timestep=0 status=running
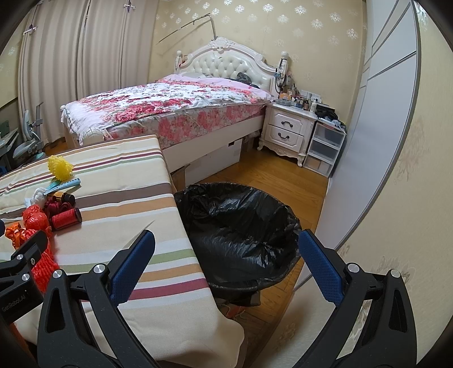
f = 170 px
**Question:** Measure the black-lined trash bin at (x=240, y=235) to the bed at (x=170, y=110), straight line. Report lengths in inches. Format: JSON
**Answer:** {"estimate_in": 27.9}

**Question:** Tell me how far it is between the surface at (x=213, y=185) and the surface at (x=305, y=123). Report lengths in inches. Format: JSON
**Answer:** {"estimate_in": 57.8}

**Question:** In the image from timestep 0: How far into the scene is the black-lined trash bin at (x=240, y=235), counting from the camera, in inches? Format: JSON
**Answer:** {"estimate_in": 15.9}

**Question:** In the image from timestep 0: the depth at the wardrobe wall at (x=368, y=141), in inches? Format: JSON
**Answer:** {"estimate_in": 21.6}

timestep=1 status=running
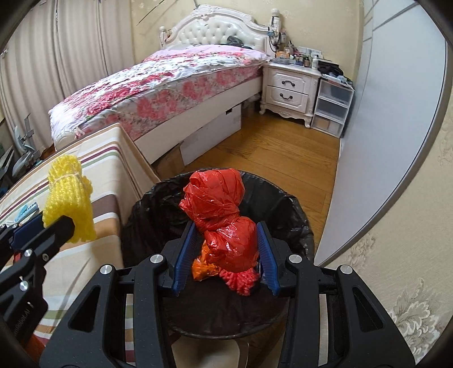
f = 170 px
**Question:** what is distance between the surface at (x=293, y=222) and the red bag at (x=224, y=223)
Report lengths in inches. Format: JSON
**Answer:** {"estimate_in": 6.4}

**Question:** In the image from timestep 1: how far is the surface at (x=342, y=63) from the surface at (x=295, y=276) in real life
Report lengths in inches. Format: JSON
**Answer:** {"estimate_in": 80.0}

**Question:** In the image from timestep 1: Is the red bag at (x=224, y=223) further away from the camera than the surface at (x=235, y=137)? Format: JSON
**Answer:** {"estimate": false}

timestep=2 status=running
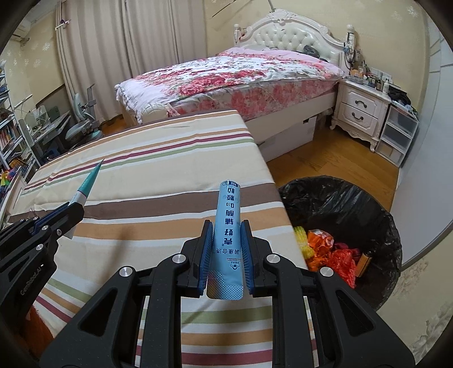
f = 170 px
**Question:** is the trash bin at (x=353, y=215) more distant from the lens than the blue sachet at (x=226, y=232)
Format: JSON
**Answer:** {"estimate": true}

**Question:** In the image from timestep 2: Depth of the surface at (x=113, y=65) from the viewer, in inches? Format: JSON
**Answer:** {"estimate_in": 68.4}

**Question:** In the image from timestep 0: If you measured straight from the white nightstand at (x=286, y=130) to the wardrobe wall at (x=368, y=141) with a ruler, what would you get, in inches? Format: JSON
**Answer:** {"estimate_in": 45.3}

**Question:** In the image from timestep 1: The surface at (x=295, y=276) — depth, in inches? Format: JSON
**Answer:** {"estimate_in": 2.6}

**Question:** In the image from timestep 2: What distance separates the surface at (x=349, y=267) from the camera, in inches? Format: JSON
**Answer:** {"estimate_in": 8.3}

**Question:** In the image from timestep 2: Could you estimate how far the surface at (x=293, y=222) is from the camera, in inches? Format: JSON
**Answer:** {"estimate_in": 12.0}

